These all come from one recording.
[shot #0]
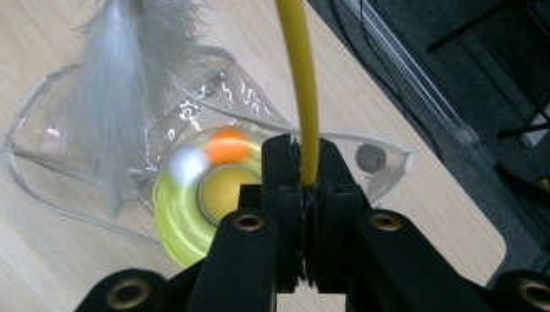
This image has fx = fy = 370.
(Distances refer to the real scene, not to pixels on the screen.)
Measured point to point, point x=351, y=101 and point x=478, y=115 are 1144 mm apart.
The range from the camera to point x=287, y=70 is 504 mm.
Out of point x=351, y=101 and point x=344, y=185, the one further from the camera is point x=351, y=101.
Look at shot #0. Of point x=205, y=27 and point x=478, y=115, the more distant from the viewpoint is point x=478, y=115.
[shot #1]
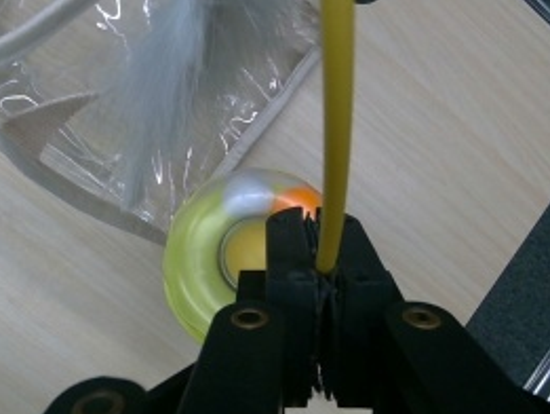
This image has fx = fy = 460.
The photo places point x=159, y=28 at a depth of 353 mm.
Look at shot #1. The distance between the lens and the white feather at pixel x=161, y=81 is 351 mm.
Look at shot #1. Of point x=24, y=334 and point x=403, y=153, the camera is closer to point x=24, y=334.
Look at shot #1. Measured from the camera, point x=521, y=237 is 395 mm away.
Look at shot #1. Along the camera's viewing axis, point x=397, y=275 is 373 mm out.
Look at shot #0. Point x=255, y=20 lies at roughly 501 mm from the camera.
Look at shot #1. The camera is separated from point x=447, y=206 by 385 mm.
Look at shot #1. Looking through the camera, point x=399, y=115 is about 382 mm away.
